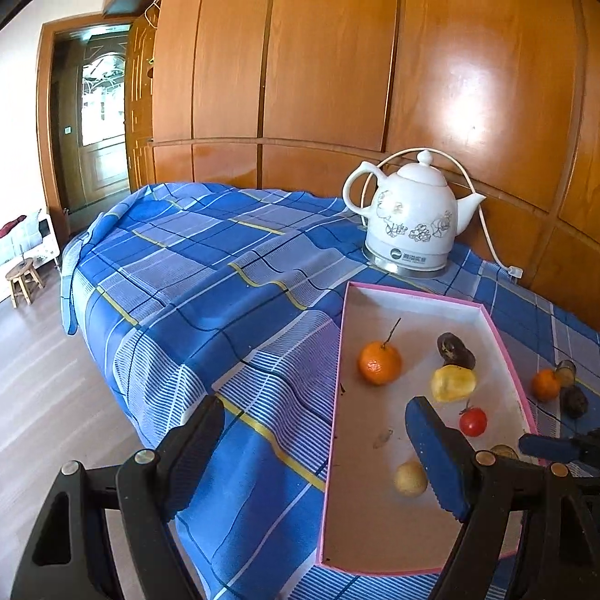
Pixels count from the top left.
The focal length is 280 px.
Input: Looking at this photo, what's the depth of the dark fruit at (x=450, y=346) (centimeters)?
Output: 25.9 centimeters
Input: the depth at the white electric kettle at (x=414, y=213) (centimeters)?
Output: 37.7 centimeters
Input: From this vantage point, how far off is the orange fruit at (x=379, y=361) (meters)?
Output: 0.244 meters
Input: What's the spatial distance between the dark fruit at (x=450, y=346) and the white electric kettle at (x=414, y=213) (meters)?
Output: 0.219 meters
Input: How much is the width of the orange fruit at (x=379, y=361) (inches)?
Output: 1.6 inches
